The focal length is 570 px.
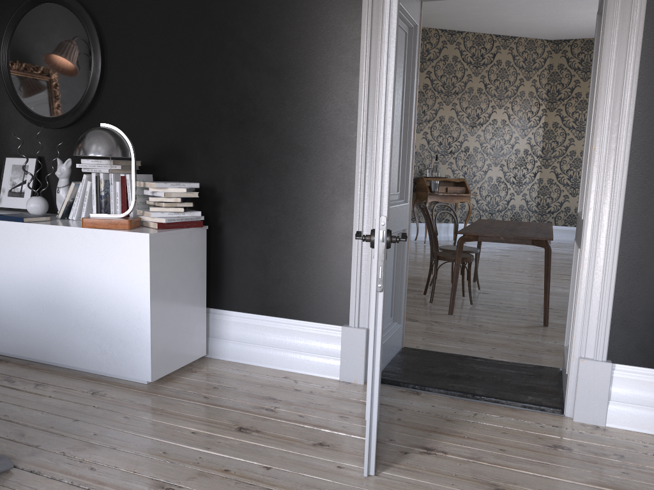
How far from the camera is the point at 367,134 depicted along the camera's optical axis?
126 inches

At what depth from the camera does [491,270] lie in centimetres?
762

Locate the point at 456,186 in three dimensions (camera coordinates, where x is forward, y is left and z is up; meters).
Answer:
(10.53, -2.41, 1.30)

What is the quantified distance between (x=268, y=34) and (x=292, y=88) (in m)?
0.36

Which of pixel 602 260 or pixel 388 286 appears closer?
pixel 602 260

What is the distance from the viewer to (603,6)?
2.80m

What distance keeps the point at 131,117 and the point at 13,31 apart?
116 centimetres

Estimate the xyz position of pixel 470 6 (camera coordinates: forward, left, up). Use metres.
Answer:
(8.96, -2.27, 3.95)

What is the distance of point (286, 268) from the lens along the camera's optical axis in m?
3.51

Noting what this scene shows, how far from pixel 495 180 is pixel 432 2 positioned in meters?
3.75

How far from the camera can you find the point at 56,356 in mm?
3414

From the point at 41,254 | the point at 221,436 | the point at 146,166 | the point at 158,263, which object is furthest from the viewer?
the point at 146,166

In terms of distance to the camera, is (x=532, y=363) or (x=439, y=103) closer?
(x=532, y=363)

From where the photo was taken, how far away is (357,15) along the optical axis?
3151 mm

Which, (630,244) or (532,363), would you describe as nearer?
(630,244)

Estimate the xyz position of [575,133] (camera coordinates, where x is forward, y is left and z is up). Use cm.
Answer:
(1098, -481, 238)

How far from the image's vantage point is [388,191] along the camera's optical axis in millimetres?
2174

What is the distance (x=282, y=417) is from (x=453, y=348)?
171 cm

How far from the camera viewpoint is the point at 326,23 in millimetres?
3221

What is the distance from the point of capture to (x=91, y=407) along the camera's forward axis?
9.60 feet

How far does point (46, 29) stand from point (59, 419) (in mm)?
2705

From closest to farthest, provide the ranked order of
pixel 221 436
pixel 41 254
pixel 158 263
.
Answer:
pixel 221 436 → pixel 158 263 → pixel 41 254

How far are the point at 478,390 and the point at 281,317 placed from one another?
126 cm
